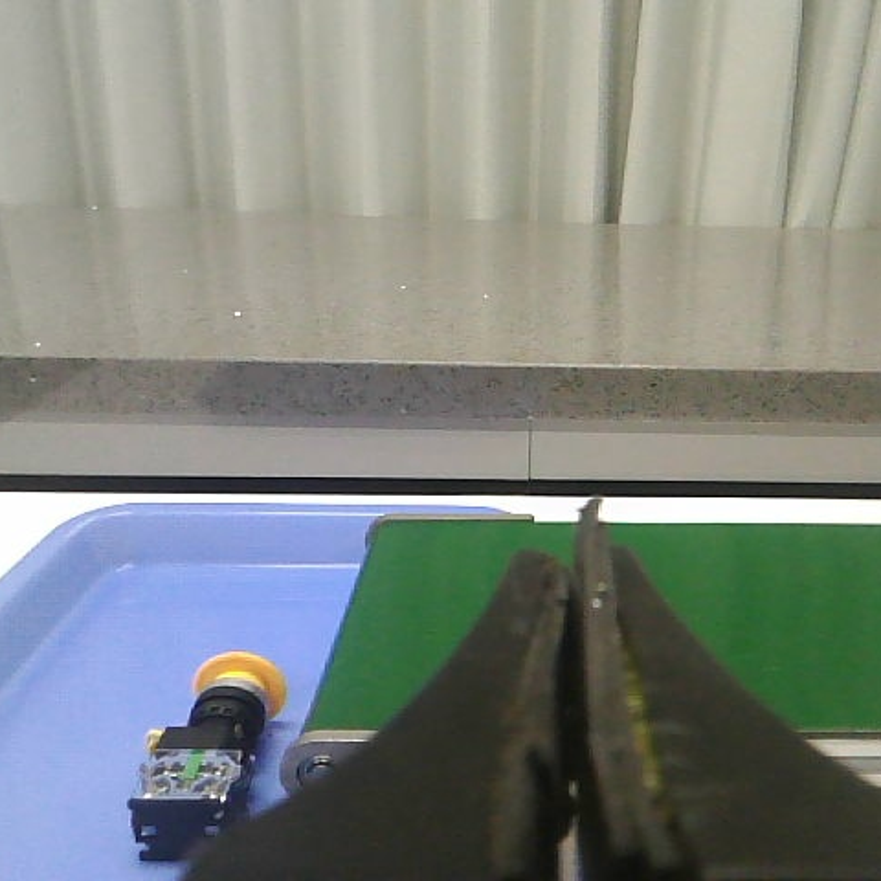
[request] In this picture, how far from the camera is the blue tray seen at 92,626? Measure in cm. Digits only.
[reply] 45.3
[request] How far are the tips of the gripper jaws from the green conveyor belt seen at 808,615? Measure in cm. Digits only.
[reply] 27.6
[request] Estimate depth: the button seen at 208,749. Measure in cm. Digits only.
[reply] 33.9
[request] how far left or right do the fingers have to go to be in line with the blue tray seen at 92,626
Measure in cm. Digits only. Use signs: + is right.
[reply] -23.3
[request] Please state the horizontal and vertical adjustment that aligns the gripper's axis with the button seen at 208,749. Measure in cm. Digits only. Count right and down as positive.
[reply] [-13.1, 16.7]
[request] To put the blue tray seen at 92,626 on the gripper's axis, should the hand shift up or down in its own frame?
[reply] down
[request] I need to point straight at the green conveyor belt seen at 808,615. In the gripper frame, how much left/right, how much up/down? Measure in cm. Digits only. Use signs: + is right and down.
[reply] [10.0, 13.8]
